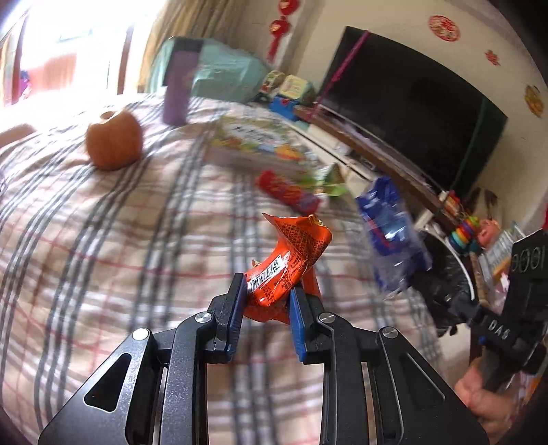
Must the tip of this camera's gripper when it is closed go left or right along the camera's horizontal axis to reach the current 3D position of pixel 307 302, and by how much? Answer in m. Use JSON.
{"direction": "right", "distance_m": 0.020}

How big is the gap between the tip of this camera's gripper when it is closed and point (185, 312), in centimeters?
7.0

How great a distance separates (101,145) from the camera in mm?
196

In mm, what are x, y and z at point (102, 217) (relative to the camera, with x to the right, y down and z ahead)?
(-166, -8, 172)

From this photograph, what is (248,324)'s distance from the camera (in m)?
0.15

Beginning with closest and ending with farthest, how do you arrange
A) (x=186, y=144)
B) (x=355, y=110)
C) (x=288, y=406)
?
(x=288, y=406)
(x=186, y=144)
(x=355, y=110)

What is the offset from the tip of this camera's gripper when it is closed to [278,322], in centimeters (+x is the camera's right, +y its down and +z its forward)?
(1.2, 4.5, 3.1)

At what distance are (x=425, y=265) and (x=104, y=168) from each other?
37.5 cm

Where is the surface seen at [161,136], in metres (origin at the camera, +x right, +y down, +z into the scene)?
(-0.179, -0.157, 0.317)

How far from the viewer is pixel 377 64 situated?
0.90m

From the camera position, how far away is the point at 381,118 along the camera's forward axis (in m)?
1.06

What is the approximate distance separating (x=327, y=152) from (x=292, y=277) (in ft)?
4.16

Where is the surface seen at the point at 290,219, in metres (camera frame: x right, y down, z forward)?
(0.015, -0.003, 0.116)

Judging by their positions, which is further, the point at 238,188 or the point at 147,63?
the point at 147,63

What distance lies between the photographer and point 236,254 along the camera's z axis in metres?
0.20

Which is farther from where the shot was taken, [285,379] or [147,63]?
[147,63]

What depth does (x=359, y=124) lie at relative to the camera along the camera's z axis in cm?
118.3

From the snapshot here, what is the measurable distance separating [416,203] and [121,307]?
1454 millimetres

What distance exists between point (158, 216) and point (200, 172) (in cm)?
10.5

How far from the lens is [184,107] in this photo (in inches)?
14.59

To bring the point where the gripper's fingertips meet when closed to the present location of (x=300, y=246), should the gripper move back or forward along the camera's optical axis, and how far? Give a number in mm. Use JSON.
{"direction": "back", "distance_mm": 22}

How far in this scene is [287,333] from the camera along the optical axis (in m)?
0.16

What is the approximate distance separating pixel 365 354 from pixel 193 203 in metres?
0.22

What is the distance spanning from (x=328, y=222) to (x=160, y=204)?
21.9cm

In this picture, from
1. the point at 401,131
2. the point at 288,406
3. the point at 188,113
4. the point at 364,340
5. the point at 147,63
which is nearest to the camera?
the point at 364,340

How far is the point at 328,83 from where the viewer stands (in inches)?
46.11

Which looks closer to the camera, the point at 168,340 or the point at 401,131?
the point at 168,340
